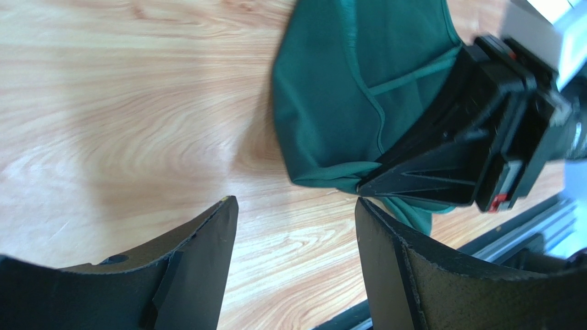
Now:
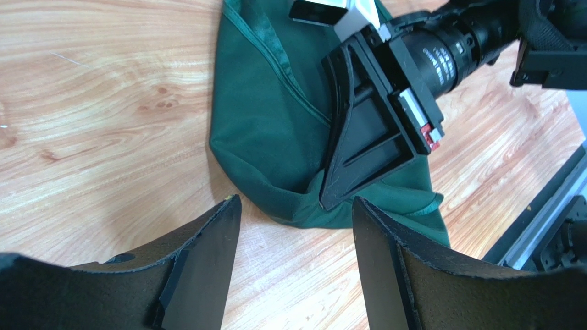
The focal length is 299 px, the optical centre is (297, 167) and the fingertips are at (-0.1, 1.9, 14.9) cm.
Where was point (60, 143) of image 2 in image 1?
[151, 3]
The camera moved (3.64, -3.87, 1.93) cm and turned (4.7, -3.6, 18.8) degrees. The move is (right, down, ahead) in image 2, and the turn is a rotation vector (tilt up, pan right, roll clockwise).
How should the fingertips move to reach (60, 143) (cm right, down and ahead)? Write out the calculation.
Match in image 1: (151, 3)
Lens distortion: small
Corrected for the turn = (151, 3) rotated by (-4.7, 3.6, -18.8) degrees = (140, 86)
Disparity in x = 140 - 60 = 80 px
Pixels from centre = 140 - 297 = -157 px
Depth = (focal length × move right - pixels from centre × move ahead) / disparity = (299 × 3.64 - (-157) × 1.93) / 80 = (1088.36 - (-303.01)) / 80 = 1391.37 / 80 = 17.4 cm
Right of the camera ≈ -14.0 cm
Down from the camera ≈ -1.5 cm
Offset = (right, down, depth) - fingertips = (-14.0, -1.5, 17.4) - (-0.1, 1.9, 14.9) = (-13.9, -3.4, 2.5) cm
Is that point where the fingertips would close? no
